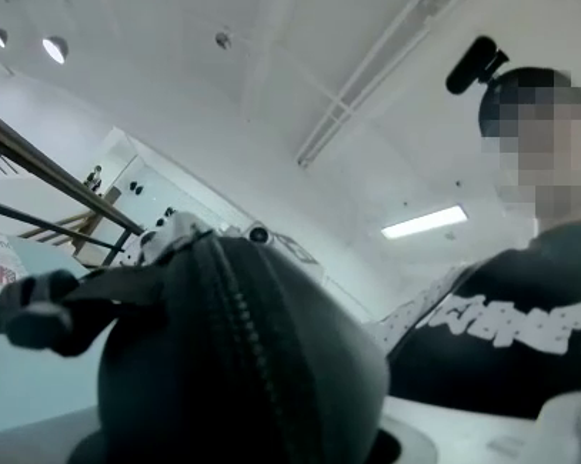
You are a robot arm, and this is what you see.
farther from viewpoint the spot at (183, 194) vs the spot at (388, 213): The spot at (183, 194).
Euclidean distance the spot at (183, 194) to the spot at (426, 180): 15.8ft.
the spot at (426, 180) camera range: 8.9ft.
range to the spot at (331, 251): 12.2ft.
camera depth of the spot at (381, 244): 13.2ft.
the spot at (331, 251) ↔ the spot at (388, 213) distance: 3.8ft.
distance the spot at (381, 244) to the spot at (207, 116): 12.6ft.
